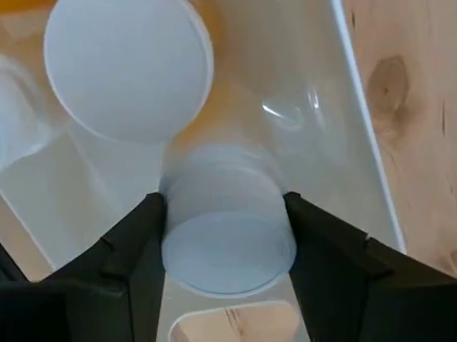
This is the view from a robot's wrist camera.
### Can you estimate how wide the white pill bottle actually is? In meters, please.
0.036 meters

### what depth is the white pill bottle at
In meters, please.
0.086 meters

